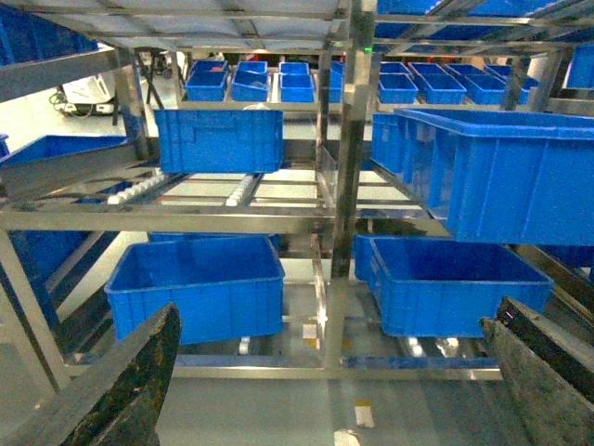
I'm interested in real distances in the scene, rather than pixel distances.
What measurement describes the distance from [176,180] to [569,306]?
4.040ft

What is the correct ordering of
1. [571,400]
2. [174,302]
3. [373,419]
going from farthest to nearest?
[373,419] → [174,302] → [571,400]

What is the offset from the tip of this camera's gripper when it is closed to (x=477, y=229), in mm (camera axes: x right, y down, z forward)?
(245, -25, 454)

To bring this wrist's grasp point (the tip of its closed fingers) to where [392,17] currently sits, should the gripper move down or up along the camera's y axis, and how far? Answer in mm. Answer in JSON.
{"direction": "up", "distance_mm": 479}

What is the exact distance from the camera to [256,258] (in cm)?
119.6

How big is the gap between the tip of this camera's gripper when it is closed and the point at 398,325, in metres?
0.965

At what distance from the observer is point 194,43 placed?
1072 mm

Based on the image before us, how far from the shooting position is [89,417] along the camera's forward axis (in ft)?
0.210

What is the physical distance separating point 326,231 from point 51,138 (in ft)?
3.843

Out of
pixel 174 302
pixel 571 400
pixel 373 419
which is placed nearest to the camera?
pixel 571 400

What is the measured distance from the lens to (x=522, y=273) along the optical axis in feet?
3.543

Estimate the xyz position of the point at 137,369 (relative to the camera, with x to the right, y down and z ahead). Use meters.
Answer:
(-0.035, 0.029, 0.078)

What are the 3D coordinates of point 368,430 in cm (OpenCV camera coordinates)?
(17.8, 57.0, 106.7)

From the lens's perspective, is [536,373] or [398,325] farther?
[398,325]

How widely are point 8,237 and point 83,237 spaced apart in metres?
0.402

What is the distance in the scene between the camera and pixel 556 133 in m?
0.483

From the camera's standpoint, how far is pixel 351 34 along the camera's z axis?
1.889ft

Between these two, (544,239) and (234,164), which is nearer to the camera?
(544,239)

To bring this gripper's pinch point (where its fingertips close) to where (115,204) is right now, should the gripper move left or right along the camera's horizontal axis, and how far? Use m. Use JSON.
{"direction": "left", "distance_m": 0.381}

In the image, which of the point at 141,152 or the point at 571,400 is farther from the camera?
the point at 141,152

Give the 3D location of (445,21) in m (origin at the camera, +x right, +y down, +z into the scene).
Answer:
(0.304, -0.459, 0.815)

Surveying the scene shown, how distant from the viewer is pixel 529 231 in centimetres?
55.2

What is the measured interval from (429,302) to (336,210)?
0.440 metres

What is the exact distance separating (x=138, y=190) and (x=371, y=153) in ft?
2.512

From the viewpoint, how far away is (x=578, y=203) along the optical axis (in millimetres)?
533

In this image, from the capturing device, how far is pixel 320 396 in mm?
1168

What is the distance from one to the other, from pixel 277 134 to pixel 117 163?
536 mm
